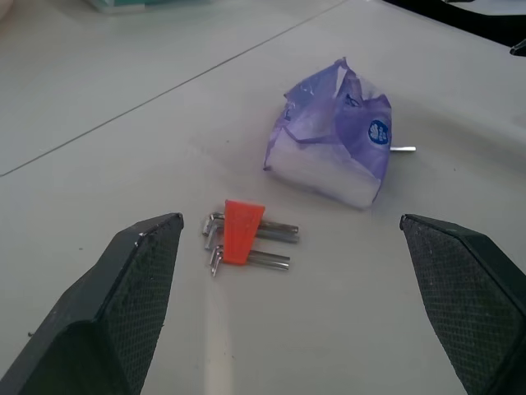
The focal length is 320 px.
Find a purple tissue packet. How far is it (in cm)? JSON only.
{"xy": [329, 144], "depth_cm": 23.8}
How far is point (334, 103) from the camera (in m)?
0.26
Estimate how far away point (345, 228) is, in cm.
24.5
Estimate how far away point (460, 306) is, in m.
0.07
